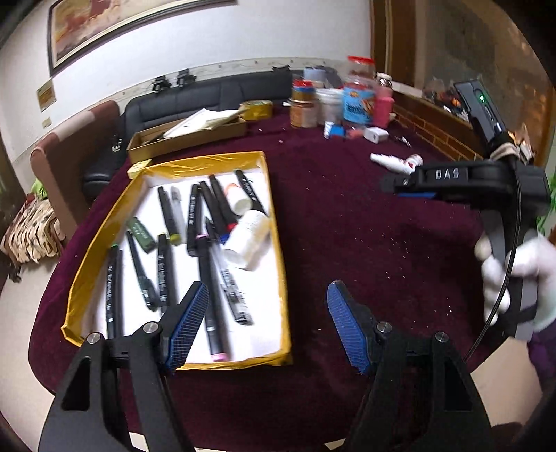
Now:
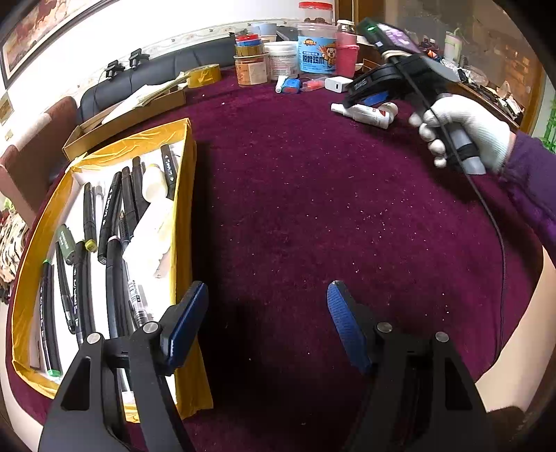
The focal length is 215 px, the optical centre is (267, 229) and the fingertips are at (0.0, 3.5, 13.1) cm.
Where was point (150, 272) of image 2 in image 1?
[239, 265]
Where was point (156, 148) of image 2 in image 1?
[230, 171]
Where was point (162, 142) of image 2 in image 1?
[236, 167]
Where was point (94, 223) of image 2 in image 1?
[175, 221]
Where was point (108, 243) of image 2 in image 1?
[198, 239]
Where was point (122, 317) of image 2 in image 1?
[215, 296]
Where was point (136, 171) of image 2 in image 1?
[215, 186]
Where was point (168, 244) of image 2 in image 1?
[267, 248]
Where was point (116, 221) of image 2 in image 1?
[201, 223]
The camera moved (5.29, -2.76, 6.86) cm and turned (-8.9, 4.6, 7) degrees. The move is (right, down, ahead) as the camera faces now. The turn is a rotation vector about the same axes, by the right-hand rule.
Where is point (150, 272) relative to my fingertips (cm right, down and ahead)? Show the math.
In image 1: (239, 265)
Lens distortion: too large to triangulate
Depth ≈ 14.7 cm
Right of the camera ≈ -9.1 cm
Down from the camera ≈ 3.3 cm
From the fingertips = (right, down, depth) − fingertips = (-9.1, 3.3, 14.7) − (0.0, 3.5, 13.1) = (-9.1, -0.2, 1.6) cm
If I closed now, would that point be between the fingertips? no
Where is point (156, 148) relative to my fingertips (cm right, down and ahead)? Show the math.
In image 1: (230, 171)
Lens distortion: too large to triangulate
Depth ≈ 26.6 cm
Right of the camera ≈ -16.1 cm
Down from the camera ≈ -11.6 cm
From the fingertips = (right, down, depth) − fingertips = (-16.1, -11.6, 26.6) − (0.0, 3.5, 13.1) = (-16.1, -15.1, 13.5) cm
If I closed now, would that point be between the fingertips? no
